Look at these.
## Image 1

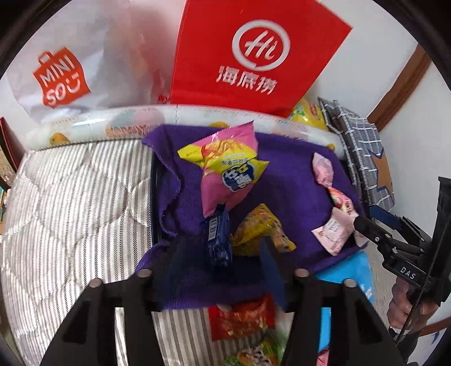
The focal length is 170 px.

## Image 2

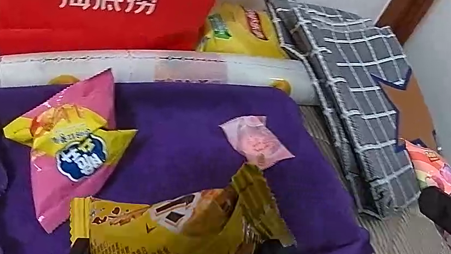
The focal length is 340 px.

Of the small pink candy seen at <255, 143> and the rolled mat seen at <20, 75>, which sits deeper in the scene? the small pink candy
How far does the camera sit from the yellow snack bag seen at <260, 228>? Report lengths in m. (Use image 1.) around 0.163 metres
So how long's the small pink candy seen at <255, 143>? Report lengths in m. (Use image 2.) around 0.062 metres
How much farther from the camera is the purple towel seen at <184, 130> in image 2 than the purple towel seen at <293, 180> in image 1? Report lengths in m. 0.073 metres
